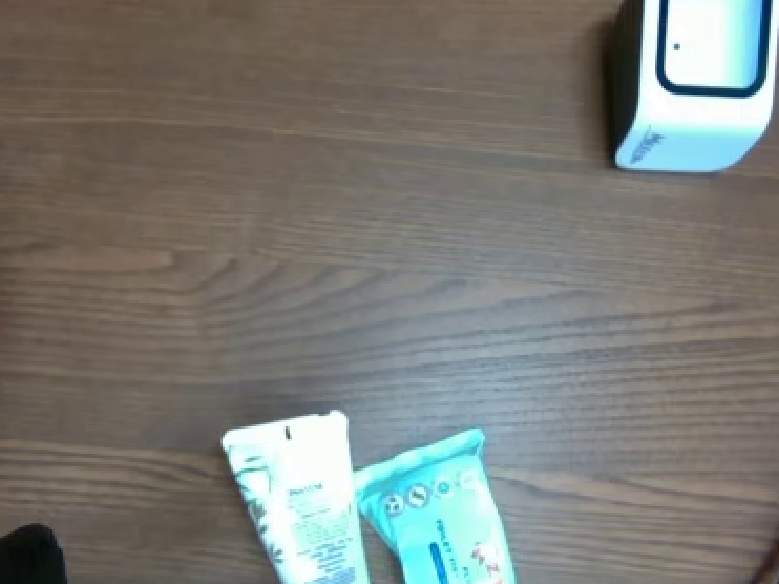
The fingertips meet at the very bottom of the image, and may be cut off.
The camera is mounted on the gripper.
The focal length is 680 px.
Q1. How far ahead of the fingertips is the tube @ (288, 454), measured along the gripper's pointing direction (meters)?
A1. approximately 0.241 meters

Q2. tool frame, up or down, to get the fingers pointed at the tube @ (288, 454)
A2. down

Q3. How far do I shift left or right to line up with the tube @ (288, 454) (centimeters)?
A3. 6.9 centimeters left

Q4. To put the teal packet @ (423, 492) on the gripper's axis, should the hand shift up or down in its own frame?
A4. down

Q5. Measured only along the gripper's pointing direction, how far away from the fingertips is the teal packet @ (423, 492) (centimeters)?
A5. approximately 23.7 centimeters

